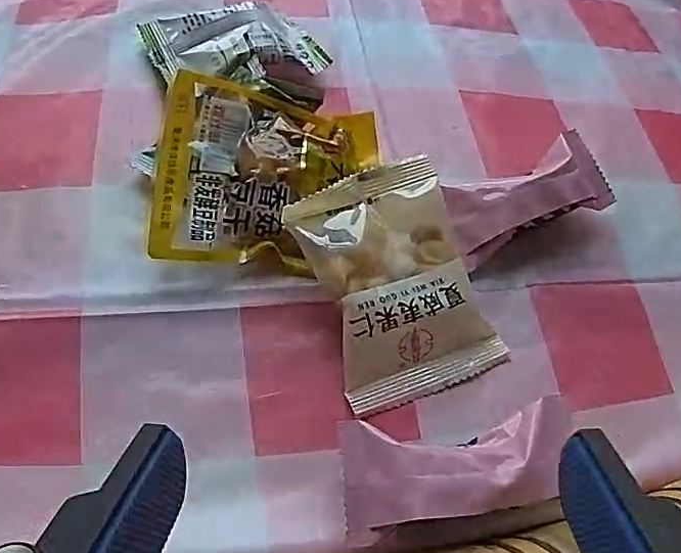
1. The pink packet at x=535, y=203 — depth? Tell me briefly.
The camera is 24.0 centimeters from the pink packet at x=535, y=203.
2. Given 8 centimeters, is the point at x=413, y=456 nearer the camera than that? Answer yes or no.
no
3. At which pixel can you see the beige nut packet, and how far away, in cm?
x=395, y=284, 21.5 centimeters
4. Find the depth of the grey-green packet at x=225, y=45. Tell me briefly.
Somewhere near 26.1 centimeters.
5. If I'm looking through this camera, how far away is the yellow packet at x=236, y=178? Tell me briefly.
It's 22.4 centimeters away.
